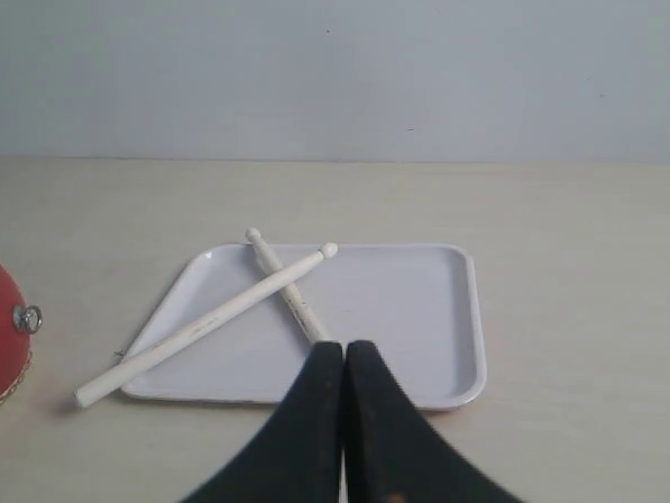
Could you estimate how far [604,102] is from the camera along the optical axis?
1.982ft

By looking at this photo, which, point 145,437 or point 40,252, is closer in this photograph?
point 145,437

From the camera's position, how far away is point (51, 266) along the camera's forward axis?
568 mm

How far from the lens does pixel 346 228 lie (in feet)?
1.876

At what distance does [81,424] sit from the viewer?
0.382 meters

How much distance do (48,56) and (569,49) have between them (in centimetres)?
65.9

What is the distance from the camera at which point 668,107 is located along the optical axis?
0.590 meters

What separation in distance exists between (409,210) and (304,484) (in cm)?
53.4

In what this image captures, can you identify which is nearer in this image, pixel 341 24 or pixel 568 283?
pixel 568 283

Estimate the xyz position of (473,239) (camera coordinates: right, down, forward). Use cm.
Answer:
(13.3, -1.1, 53.1)

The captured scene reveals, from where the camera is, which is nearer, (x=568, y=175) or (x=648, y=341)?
(x=648, y=341)

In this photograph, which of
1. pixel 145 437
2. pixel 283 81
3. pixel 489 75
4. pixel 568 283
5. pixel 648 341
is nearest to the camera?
pixel 145 437

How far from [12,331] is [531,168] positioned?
0.546 metres

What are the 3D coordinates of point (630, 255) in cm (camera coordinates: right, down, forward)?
(25.7, 0.3, 48.4)

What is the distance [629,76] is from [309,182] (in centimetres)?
37.1

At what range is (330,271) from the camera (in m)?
0.502

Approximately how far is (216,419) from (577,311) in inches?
10.96

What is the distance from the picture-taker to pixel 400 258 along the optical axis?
0.506 m

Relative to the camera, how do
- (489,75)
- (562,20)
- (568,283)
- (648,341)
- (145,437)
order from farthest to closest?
(489,75) → (562,20) → (568,283) → (648,341) → (145,437)

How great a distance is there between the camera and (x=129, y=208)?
2.185ft

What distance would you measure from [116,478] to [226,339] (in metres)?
0.125

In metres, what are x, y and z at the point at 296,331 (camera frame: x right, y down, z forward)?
(-0.030, 0.063, 0.437)

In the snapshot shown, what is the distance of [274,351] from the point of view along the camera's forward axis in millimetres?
419
